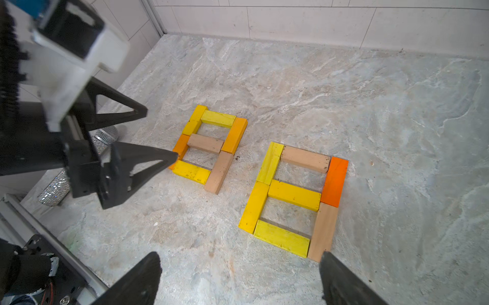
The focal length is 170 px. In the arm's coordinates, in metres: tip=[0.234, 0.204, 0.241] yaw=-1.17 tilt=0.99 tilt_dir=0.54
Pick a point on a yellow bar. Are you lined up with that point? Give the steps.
Yellow bar: pixel (272, 234)
Spot straight below the gripper: (265, 263)
Error right in the image ≈ 0.017 m
Error up in the image ≈ 0.042 m
Image right, in the arm's axes = (cos(yaw), sin(yaw)) = (cos(-1.17), sin(-1.17)) = (0.390, -0.921)
Image up, in the arm's axes = (-sin(yaw), cos(yaw)) = (0.921, 0.390)
Move = error right × image right + error up × image up = 0.017 × (0.390, -0.921) + 0.042 × (0.921, 0.390) = (0.045, 0.001) m
Goal = tip + move = (0.234, 0.204) + (0.045, 0.001) = (0.279, 0.205) m
Length of the move = √(0.045² + 0.001²) = 0.045 m
Lined up (within 0.02 m)? 0.045 ≥ 0.02, so no
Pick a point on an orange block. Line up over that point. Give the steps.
Orange block: pixel (338, 164)
Spot straight below the gripper: (265, 263)
Error right in the image ≈ 0.152 m
Error up in the image ≈ 0.155 m
Image right, in the arm's axes = (cos(yaw), sin(yaw)) = (cos(-1.17), sin(-1.17)) = (0.390, -0.921)
Image up, in the arm's axes = (-sin(yaw), cos(yaw)) = (0.921, 0.390)
Move = error right × image right + error up × image up = 0.152 × (0.390, -0.921) + 0.155 × (0.921, 0.390) = (0.202, -0.080) m
Goal = tip + move = (0.234, 0.204) + (0.202, -0.080) = (0.436, 0.124) m
Length of the move = √(0.202² + (-0.080)²) = 0.217 m
Already lined up (within 0.02 m)? 0.217 ≥ 0.02, so no
